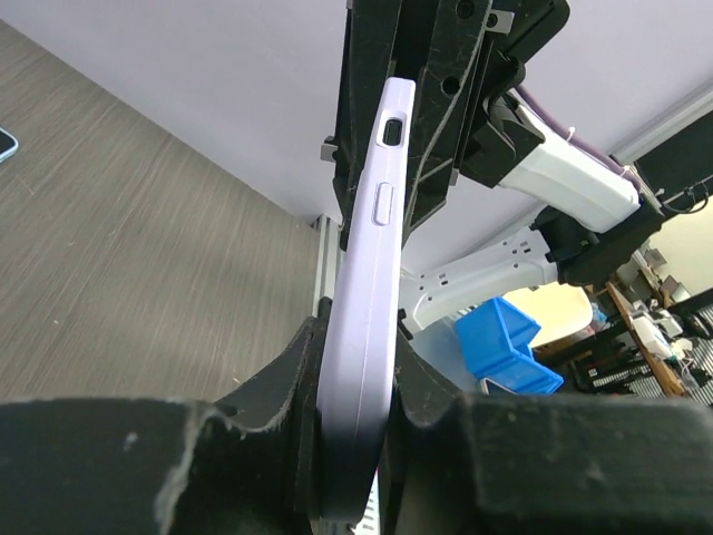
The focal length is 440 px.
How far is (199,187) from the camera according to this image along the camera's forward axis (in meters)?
0.65

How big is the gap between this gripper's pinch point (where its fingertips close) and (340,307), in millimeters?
62

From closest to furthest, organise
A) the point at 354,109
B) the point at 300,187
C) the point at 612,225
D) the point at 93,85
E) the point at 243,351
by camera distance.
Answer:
1. the point at 354,109
2. the point at 612,225
3. the point at 243,351
4. the point at 93,85
5. the point at 300,187

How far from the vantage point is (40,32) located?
2.027ft

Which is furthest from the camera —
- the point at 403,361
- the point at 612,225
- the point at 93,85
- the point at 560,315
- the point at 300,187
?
the point at 560,315

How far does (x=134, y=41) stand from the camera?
0.63m

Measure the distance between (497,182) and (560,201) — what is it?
4.62 inches

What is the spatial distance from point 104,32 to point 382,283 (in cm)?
73.3

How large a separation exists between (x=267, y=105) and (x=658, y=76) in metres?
0.61

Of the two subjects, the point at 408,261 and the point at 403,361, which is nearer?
the point at 403,361

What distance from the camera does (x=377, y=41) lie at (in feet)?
0.63

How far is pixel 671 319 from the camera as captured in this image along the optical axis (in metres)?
2.93

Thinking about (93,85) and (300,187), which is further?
(300,187)

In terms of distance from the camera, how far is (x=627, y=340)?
131.73 inches

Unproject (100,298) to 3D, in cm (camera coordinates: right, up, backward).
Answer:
(-26.8, -2.9, -45.3)

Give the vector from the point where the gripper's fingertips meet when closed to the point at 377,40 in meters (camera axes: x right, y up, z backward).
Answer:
(0.012, 0.120, -0.043)

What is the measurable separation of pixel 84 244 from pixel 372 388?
0.50m

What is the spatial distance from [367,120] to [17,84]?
0.56 m

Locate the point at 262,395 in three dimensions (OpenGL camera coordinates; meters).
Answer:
(-0.017, -0.023, -0.079)

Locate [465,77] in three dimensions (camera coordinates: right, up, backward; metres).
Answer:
(0.047, 0.084, -0.190)

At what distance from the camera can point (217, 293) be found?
565 mm

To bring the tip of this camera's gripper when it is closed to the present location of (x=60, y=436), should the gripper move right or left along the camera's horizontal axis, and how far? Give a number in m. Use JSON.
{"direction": "left", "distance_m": 0.019}

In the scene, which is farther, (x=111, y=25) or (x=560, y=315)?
(x=560, y=315)

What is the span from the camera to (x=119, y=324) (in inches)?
17.78

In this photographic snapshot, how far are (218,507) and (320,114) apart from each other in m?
0.73

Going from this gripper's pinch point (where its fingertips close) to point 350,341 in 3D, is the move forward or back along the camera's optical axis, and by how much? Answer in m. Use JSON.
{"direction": "back", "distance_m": 0.067}

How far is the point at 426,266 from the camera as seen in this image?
0.93m
